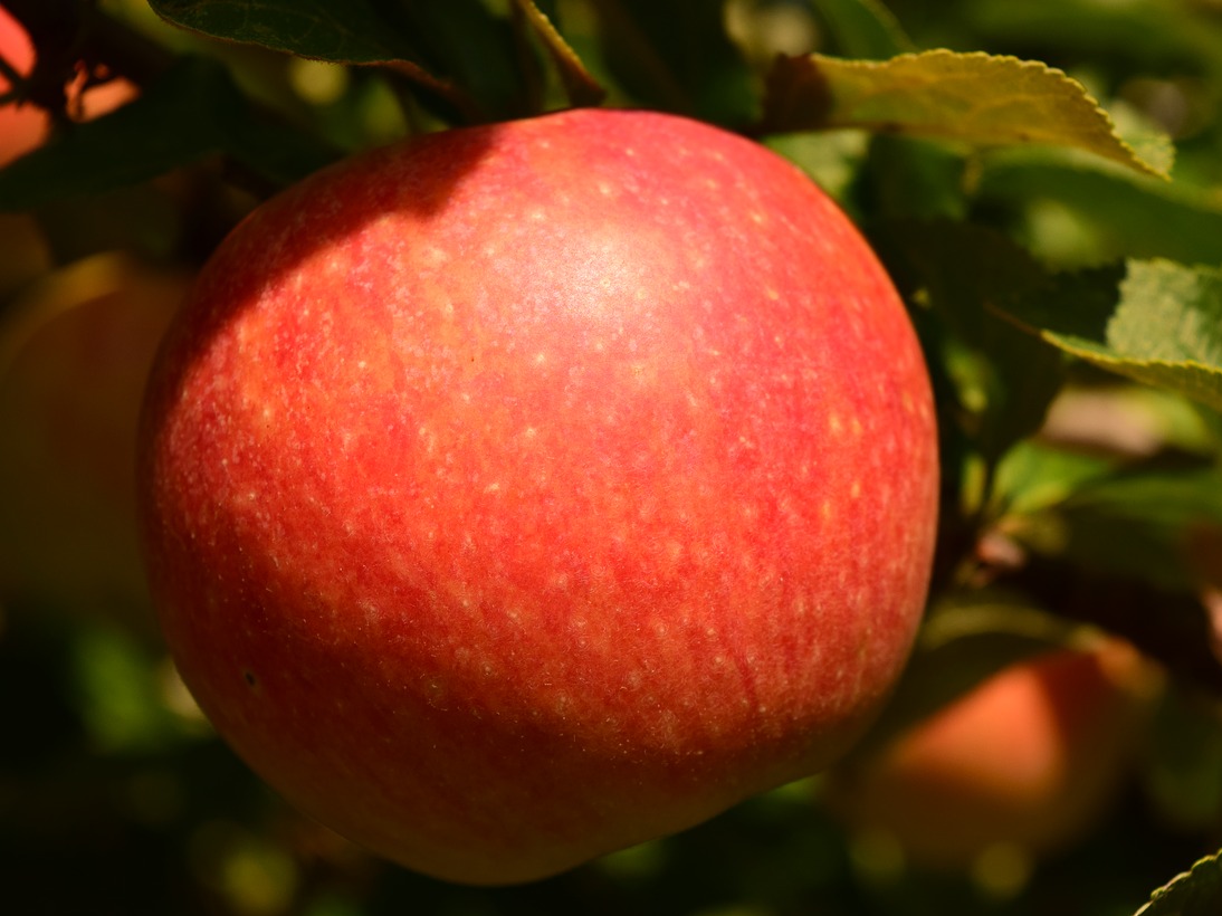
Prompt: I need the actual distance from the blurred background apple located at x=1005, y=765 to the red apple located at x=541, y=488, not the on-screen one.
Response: around 20.0 cm

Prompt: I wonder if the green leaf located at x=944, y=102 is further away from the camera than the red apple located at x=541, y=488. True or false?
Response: true

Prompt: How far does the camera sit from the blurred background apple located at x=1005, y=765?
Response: around 37.9 cm

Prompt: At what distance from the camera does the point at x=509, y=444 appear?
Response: around 19.9 cm

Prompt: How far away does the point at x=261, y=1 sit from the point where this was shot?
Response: around 21.4 cm

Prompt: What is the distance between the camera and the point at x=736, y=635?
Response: around 20.8 cm

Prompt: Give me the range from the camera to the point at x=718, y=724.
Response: around 21.1 cm

